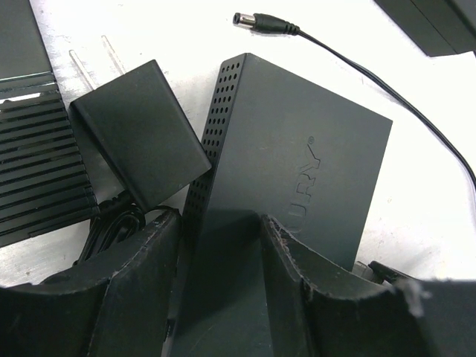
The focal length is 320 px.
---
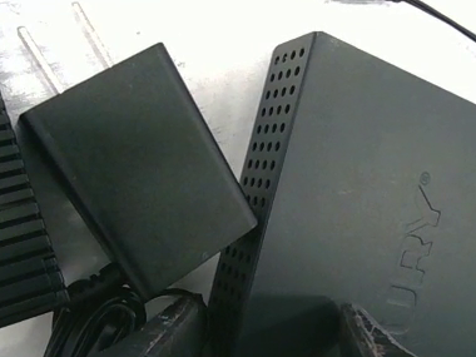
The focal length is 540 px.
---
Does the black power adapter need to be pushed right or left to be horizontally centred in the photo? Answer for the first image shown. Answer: Right.
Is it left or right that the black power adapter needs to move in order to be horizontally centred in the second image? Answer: Right.
